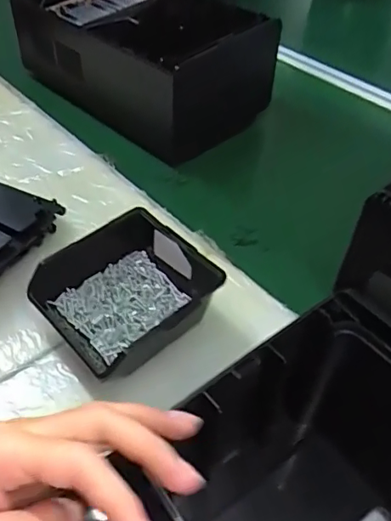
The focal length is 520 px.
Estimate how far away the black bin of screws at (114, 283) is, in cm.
45.4
